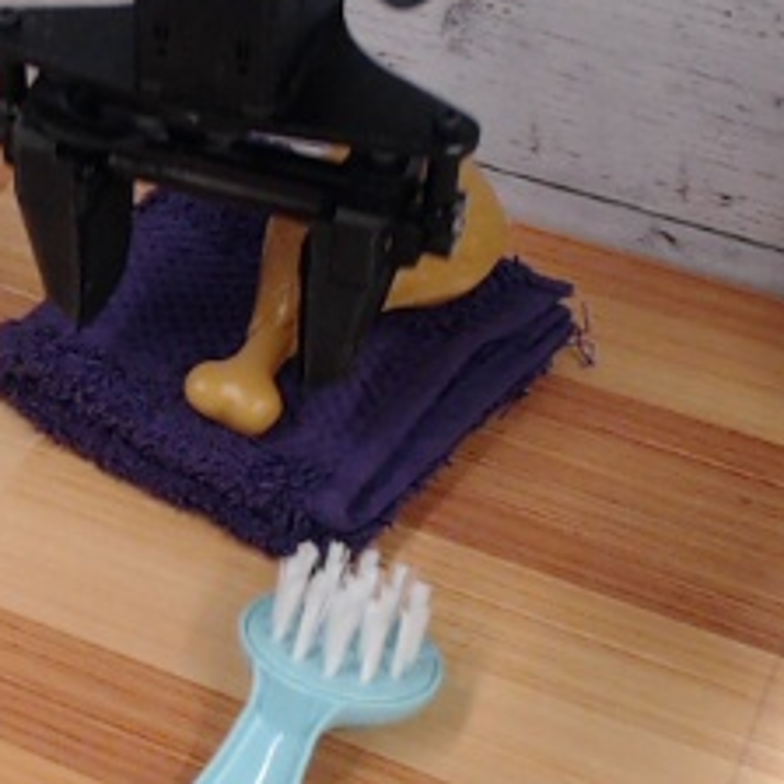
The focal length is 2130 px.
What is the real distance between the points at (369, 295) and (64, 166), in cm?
6.7
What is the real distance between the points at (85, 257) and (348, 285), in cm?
6.1
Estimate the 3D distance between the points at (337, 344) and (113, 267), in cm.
6.2
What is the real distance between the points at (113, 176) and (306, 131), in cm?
6.2
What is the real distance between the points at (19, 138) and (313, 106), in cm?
6.1
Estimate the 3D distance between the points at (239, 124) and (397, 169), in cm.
3.2
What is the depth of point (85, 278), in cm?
45.4
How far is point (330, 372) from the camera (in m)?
0.442
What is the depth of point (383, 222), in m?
0.408
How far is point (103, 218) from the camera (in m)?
0.455
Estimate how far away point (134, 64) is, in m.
0.418
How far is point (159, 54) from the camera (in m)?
0.404
